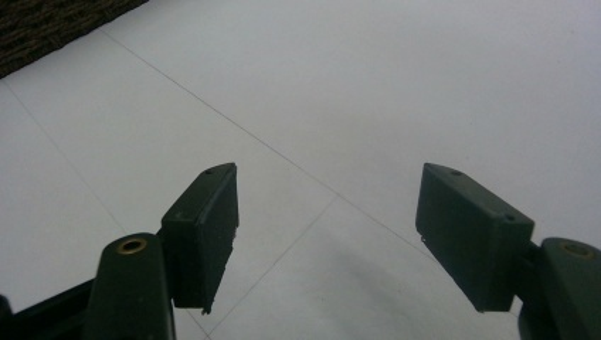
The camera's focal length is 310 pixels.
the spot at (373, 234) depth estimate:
15.3 centimeters.
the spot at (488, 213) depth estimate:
6.9 centimeters.
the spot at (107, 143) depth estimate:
20.8 centimeters.
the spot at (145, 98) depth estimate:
23.1 centimeters.
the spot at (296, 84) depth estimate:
22.2 centimeters.
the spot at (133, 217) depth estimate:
17.3 centimeters.
